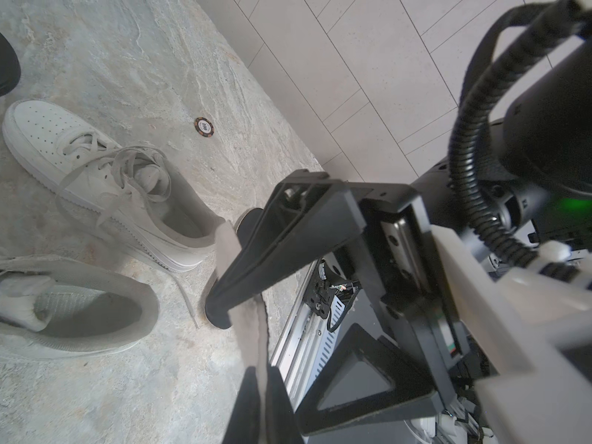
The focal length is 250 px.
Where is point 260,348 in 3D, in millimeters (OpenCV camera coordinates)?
(-15, 48, 98)

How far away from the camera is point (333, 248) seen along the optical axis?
106mm

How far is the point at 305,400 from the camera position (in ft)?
0.483

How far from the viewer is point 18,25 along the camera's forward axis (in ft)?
0.994

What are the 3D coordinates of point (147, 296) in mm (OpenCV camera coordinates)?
(-151, 72, 233)

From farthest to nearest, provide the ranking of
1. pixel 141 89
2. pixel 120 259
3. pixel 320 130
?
pixel 320 130, pixel 141 89, pixel 120 259

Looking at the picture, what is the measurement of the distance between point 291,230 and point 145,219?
22.3cm

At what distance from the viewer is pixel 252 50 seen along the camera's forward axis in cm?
65.5

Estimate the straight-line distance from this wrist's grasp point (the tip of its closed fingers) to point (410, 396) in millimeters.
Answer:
91

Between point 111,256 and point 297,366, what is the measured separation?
0.354m

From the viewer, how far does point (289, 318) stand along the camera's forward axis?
0.473 meters

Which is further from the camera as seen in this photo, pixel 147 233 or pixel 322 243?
pixel 147 233

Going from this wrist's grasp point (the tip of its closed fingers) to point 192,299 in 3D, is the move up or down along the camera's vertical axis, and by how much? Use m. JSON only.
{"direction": "down", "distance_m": 0.056}

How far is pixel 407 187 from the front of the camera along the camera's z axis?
4.56 inches

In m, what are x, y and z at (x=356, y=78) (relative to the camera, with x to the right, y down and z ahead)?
(0.140, -0.320, 0.637)

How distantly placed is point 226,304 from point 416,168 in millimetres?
732

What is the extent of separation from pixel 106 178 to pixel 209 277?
7.90 inches

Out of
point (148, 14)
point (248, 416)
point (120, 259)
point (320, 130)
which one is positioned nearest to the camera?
point (248, 416)

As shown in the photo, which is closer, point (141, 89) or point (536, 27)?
point (536, 27)

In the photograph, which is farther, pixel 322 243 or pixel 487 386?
pixel 322 243

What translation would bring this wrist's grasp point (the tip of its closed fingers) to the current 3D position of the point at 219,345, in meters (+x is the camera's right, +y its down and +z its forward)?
(-0.105, 0.123, 0.270)

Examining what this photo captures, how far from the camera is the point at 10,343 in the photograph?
153 millimetres

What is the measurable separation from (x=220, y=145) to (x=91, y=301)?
0.338m

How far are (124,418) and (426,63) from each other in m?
0.783

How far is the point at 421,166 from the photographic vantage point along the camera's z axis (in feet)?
2.369

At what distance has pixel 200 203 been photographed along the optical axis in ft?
1.049

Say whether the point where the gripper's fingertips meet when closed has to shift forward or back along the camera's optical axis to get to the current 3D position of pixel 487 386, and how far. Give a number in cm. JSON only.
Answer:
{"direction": "back", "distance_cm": 1.9}
